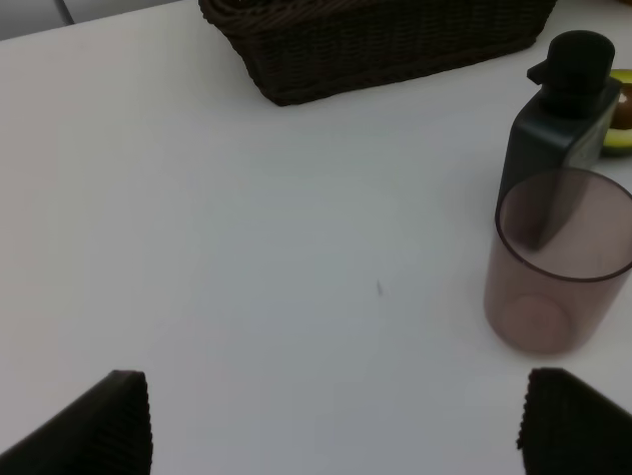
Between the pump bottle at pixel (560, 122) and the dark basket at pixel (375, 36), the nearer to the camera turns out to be the pump bottle.
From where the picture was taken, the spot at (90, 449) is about 0.09 metres away.
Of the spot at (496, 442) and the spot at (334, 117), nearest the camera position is the spot at (496, 442).
